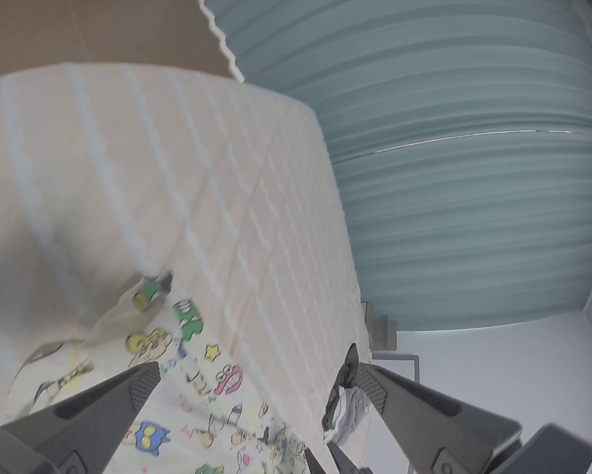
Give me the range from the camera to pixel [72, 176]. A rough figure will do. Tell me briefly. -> Close to 122 millimeters.
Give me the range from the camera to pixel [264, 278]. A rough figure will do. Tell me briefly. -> Close to 385 millimeters.
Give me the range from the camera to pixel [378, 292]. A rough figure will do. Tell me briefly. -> Close to 1770 millimeters.
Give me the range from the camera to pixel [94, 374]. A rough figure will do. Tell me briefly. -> Close to 94 millimeters.
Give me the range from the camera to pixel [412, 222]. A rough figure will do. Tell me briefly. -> Close to 1399 millimeters.
